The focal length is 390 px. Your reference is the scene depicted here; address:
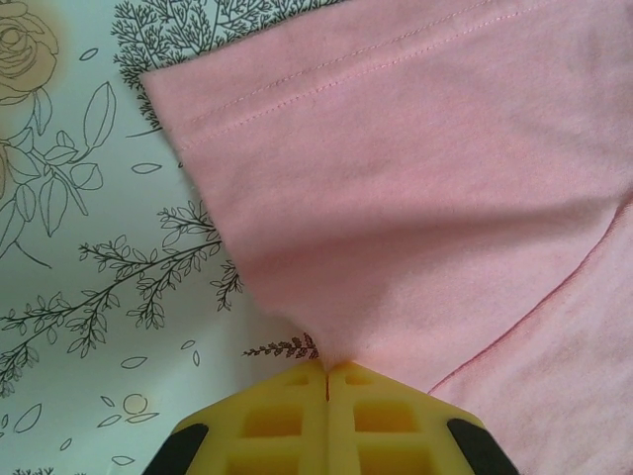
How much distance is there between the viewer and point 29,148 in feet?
0.379

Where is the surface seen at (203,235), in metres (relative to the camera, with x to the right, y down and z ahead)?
(-0.038, -0.001, 0.125)

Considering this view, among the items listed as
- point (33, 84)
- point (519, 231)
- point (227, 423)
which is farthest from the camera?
point (519, 231)

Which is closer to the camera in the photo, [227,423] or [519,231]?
[227,423]

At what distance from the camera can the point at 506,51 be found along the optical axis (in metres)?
0.137

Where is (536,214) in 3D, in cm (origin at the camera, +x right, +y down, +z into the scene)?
(7.9, -0.9, 14.0)

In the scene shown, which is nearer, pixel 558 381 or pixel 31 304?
pixel 31 304

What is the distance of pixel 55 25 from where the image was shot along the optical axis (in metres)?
0.114

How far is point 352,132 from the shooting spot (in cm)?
12.9

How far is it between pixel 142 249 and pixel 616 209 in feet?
0.560

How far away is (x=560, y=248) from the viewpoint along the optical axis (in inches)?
5.44

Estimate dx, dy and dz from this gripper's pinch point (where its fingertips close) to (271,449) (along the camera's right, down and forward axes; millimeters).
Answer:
(-9, -2, -34)

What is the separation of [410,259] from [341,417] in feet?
0.231

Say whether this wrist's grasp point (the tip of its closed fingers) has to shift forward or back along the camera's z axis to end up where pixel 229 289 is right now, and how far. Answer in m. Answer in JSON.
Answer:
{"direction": "forward", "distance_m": 0.034}

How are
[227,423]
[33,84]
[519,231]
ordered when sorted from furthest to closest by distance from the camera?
1. [519,231]
2. [33,84]
3. [227,423]

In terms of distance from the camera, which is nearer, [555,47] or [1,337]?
[1,337]

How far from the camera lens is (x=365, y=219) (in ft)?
0.428

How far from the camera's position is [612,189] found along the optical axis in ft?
0.472

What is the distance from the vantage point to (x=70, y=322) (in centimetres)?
12.1

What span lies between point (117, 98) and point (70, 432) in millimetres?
108

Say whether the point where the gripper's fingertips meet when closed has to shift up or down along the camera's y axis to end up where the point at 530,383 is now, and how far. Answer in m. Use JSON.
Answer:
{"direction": "down", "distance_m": 0.020}

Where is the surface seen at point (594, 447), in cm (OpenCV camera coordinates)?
(10.9, 8.3, 15.2)

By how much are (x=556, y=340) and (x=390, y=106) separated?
0.350ft

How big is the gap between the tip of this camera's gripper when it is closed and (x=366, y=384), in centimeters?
1.8

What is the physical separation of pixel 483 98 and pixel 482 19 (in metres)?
0.028

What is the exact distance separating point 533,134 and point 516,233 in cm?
3.7

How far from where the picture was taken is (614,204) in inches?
5.66
